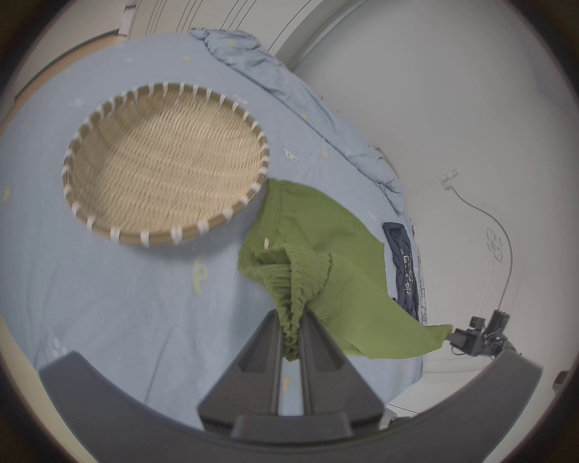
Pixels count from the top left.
Q1. What's the camera's distance to point (289,371)? Use a full sentence.
A1. The photo places point (289,371) at a depth of 203 mm.

Q2. Is point (151,223) out past 400 mm from the camera?
A2. no

Q3. How much extra distance from the camera does point (327,125) have compared with point (249,288)? Use a full sentence.
A3. Along the depth axis, point (327,125) lies beyond point (249,288) by 353 mm.

Q4. Where along the depth axis is point (213,123), counting from the camera? Use a full sentence.
A4. The distance between the camera and point (213,123) comes out to 236 mm.

Q5. What is the distance between point (249,288) and point (390,133), measured point to point? Use a full sentence.
A5. The distance of point (249,288) from point (390,133) is about 1843 mm.

Q6. Point (253,112) is how far from the camera? Use a full sentence.
A6. Point (253,112) lies at roughly 366 mm from the camera.

